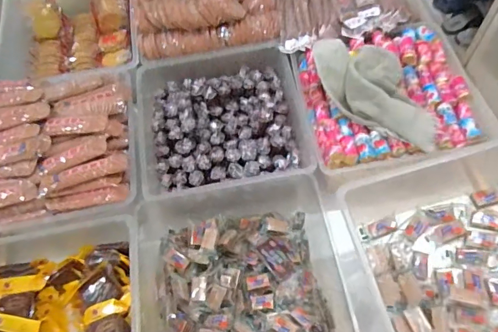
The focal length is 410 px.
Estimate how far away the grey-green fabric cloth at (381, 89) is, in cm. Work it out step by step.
Opposite edges: (315, 67), (436, 119)
Real size: about 21.9 cm
Size in pixels = sqrt((436 - 315)^2 + (119 - 67)^2) = 132 px
Distance from the camera = focal length * real size / size in pixels = 410 * 21.9 / 132 = 68.0 cm
